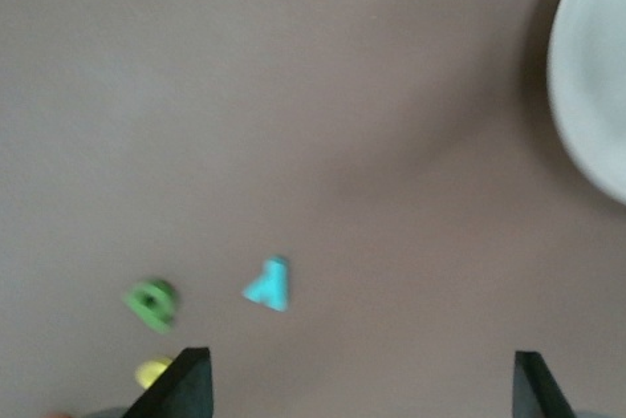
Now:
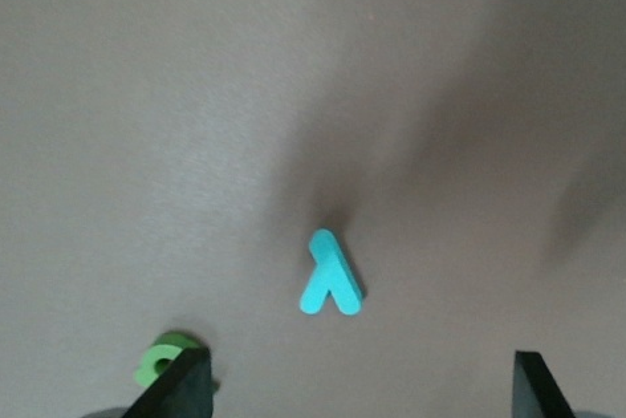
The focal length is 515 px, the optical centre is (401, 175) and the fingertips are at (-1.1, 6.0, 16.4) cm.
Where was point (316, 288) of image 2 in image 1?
[261, 287]
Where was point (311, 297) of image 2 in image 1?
[255, 291]
